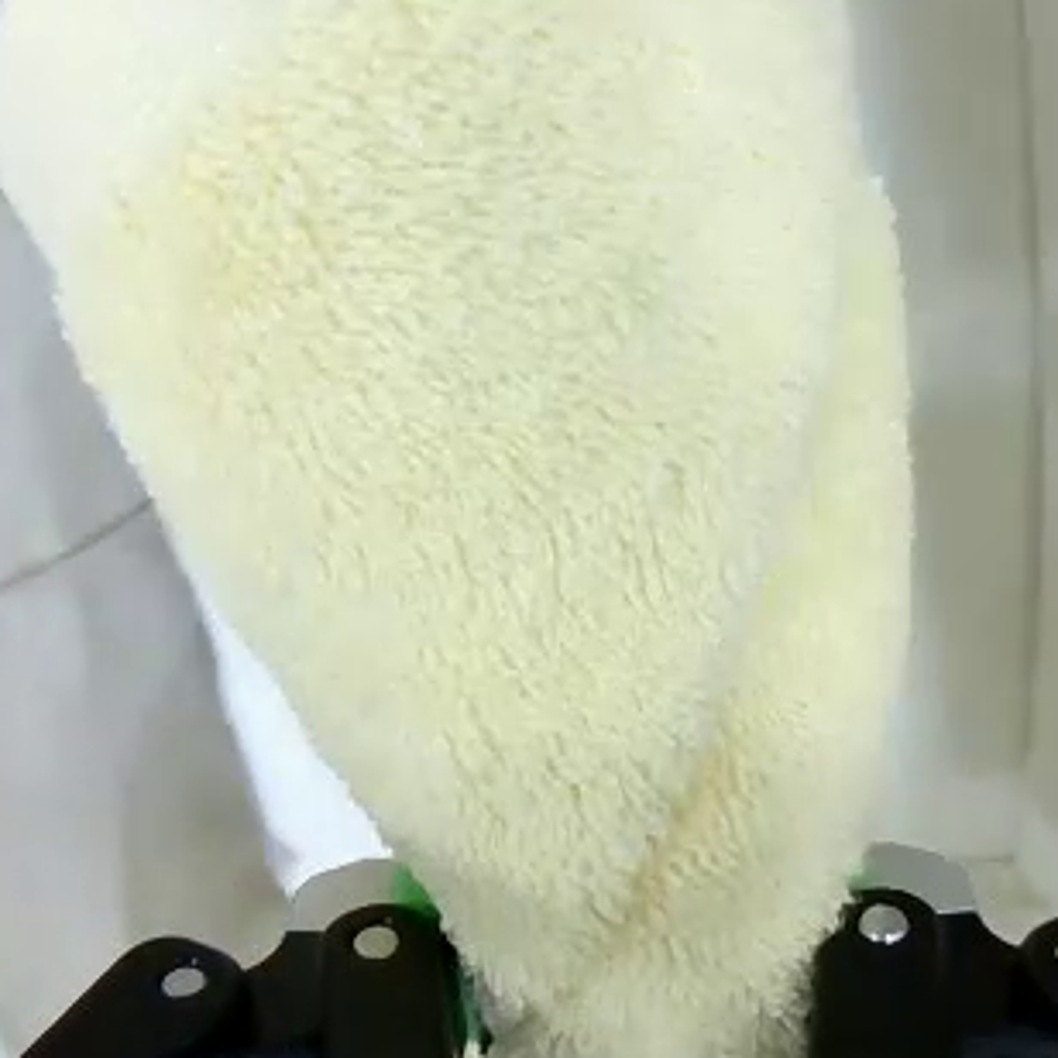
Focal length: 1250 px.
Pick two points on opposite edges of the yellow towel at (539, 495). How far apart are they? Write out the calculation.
Real size: about 6.2 cm
Edge pixels: (240, 638), (904, 322)
Apparent size = sqrt((904 - 240)^2 + (638 - 322)^2) = 735 px
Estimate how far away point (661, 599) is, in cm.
9.6
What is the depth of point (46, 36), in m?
0.094
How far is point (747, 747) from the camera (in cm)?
10.2
